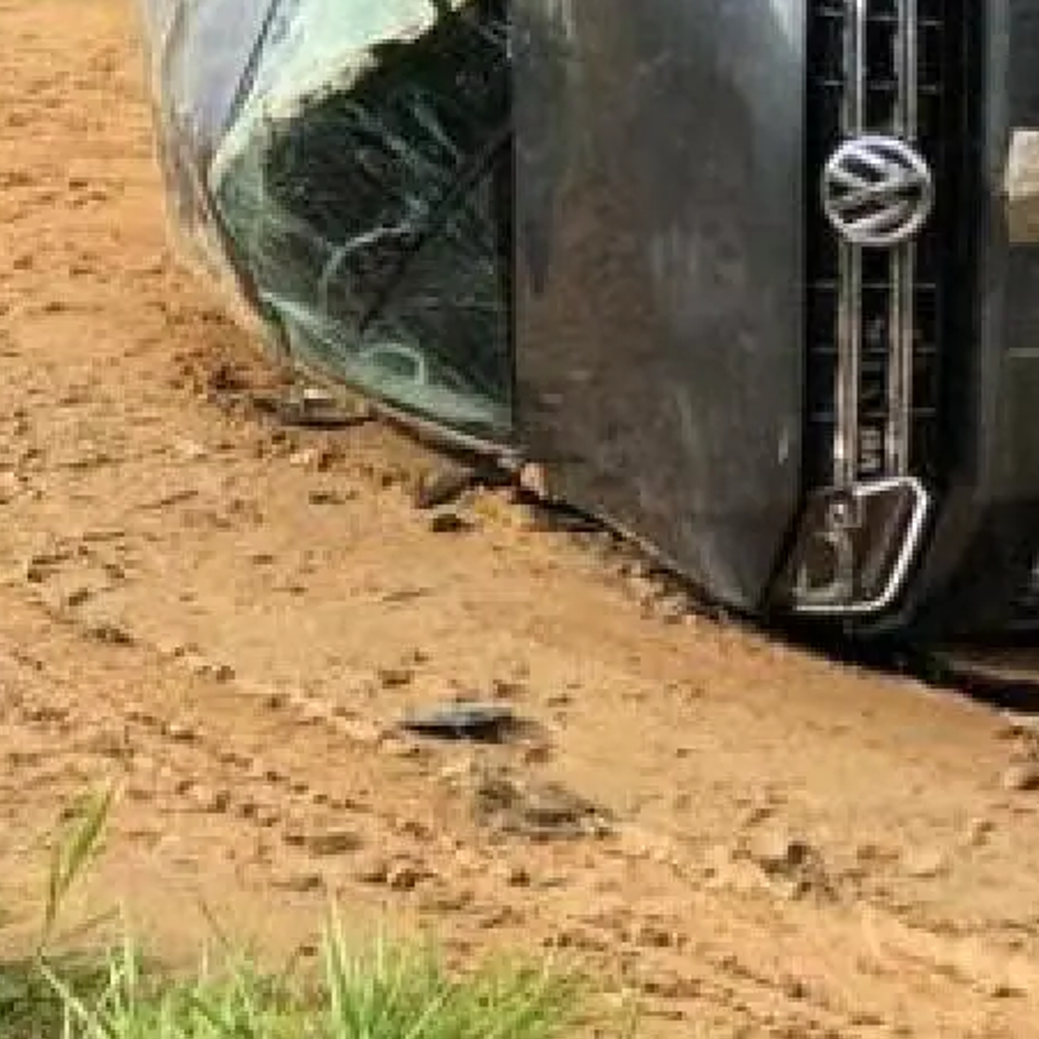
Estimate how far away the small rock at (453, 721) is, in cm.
446.1
